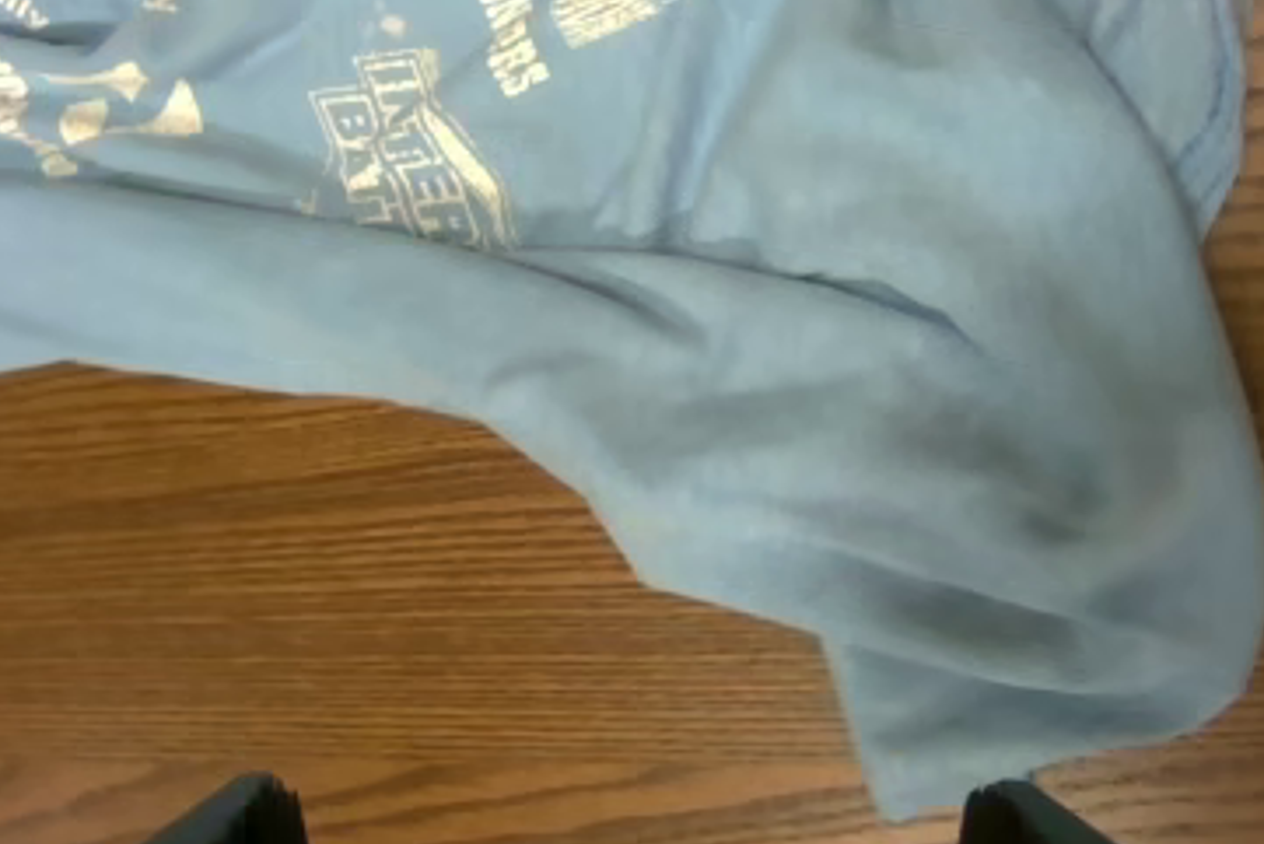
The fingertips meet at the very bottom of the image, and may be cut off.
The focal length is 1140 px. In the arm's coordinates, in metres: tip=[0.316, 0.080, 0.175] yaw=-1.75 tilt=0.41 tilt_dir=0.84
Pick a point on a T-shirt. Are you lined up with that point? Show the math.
T-shirt: pixel (649, 127)
Spot straight below the gripper: (885, 440)
Error right in the image ~ -0.064 m
Error up in the image ~ 0.065 m
Image right, in the arm's axes = (cos(yaw), sin(yaw)) = (cos(-1.75), sin(-1.75)) = (-0.178, -0.984)
Image up, in the arm's axes = (-sin(yaw), cos(yaw)) = (0.984, -0.178)
Move = error right * image right + error up * image up = -0.064 * (-0.178, -0.984) + 0.065 * (0.984, -0.178) = (0.075, 0.051) m
New position = tip + move = (0.316, 0.080) + (0.075, 0.051) = (0.391, 0.131) m
Length of the move = sqrt(0.075**2 + 0.051**2) = 0.091 m
Lined up (within 0.02 m)? 0.091 >= 0.02, so no
